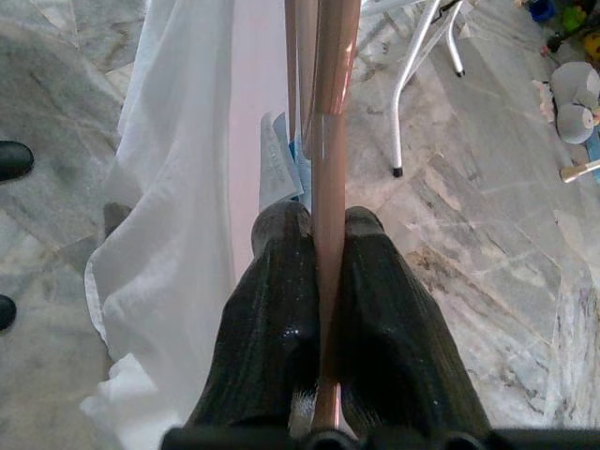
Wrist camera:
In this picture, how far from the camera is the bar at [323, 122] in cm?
6.5 cm.
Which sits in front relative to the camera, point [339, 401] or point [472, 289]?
Point [339, 401].
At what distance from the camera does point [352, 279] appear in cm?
6.5 cm.
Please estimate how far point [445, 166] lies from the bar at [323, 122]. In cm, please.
129.3 cm.
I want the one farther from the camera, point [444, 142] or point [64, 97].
Point [444, 142].
